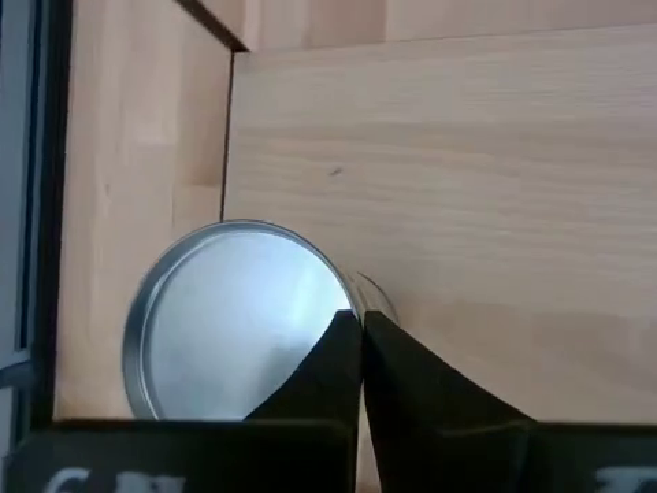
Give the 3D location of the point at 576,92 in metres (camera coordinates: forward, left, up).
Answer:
(0.197, -0.109, 0.068)

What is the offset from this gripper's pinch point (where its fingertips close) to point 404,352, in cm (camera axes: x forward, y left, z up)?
(-2.8, -0.7, 0.1)

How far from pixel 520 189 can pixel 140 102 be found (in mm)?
262

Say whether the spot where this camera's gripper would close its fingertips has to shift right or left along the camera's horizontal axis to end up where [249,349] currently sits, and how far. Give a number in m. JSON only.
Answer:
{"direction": "left", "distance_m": 0.029}

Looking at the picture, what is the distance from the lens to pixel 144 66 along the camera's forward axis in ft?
1.036

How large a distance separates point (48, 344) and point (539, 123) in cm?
35.7

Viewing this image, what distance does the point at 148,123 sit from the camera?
31.3 centimetres

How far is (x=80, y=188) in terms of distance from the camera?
32.9 centimetres

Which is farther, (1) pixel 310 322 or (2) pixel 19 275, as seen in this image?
(2) pixel 19 275

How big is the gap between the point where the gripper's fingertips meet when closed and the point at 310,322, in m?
0.014

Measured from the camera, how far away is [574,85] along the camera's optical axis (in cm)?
19.8

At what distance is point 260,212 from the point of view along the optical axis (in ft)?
0.785

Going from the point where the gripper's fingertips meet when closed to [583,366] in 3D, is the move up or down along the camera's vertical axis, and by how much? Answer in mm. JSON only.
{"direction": "down", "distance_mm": 31}

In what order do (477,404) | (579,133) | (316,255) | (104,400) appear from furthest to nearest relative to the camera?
(104,400), (579,133), (316,255), (477,404)

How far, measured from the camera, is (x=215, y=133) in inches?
11.73

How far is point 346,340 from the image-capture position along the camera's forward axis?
0.287 ft

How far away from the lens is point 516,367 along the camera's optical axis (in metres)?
0.200

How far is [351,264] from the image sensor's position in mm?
224

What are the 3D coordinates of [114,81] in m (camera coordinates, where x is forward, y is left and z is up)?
(0.323, 0.159, 0.122)

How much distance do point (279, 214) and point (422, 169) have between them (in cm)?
7.7

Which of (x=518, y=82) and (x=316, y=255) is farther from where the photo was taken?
(x=518, y=82)

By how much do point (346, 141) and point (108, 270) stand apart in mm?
206

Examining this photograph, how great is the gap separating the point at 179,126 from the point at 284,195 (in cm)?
12.0

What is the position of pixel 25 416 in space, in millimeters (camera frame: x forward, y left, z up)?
(314, 223, -125)

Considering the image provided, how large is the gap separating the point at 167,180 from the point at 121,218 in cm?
4.7

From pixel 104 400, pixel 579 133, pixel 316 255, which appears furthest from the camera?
pixel 104 400

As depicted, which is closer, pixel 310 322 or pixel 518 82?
pixel 310 322
